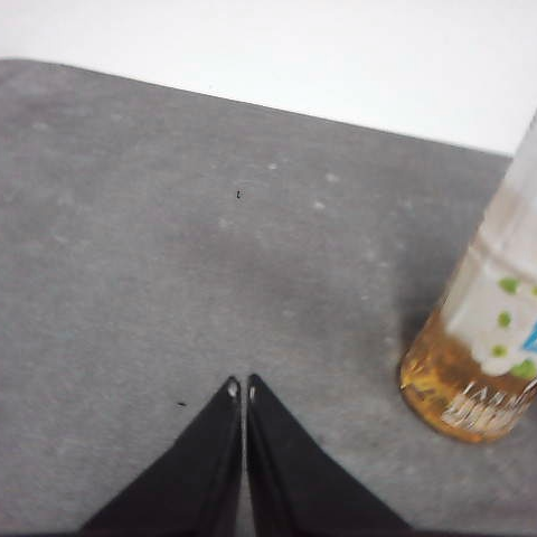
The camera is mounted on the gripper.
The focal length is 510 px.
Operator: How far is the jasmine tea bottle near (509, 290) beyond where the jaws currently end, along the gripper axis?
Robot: 10.2 cm
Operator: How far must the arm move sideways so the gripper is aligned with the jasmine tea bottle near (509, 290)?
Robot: Right by 11.5 cm
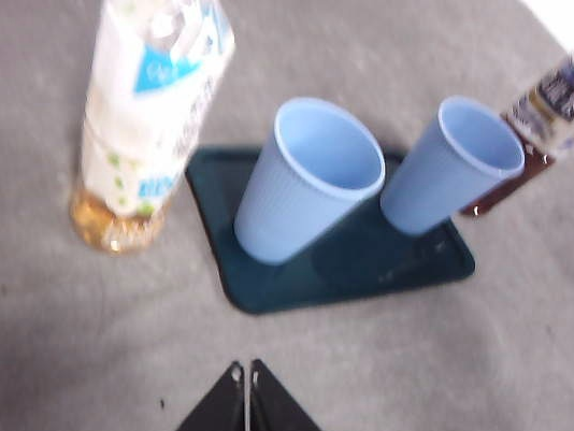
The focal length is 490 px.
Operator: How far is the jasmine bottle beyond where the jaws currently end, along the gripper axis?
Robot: 15.0 cm
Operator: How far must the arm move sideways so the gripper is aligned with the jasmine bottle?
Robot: Left by 5.1 cm
